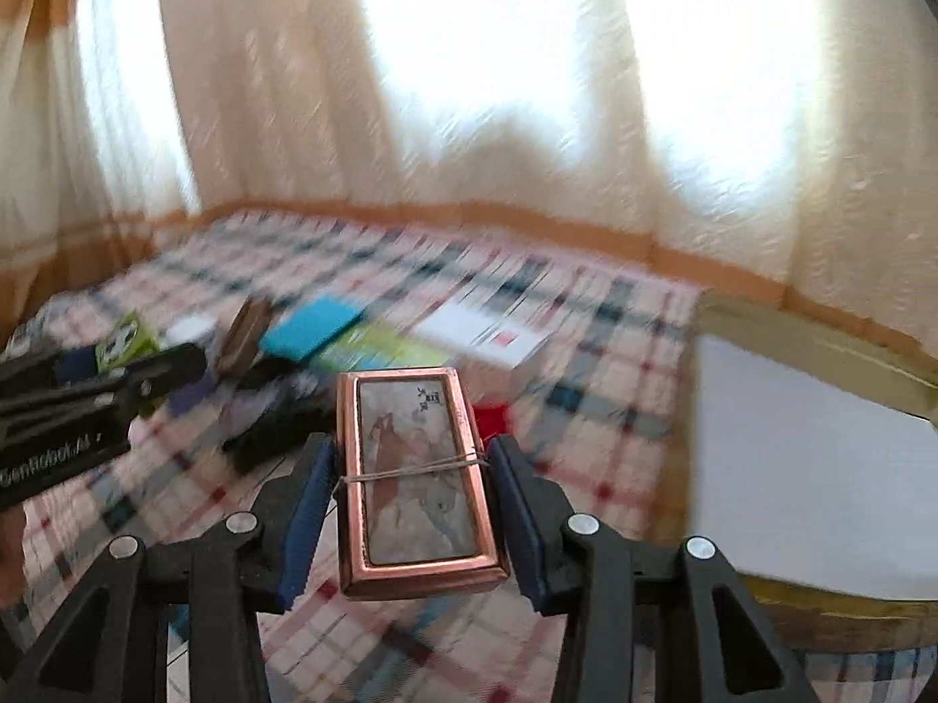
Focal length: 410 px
**Question:** gripper aperture needed for the copper-framed little case?
**Answer:** 3.7 cm

**Question:** How much distance separates the camera from the copper-framed little case?
**Answer:** 10.1 cm

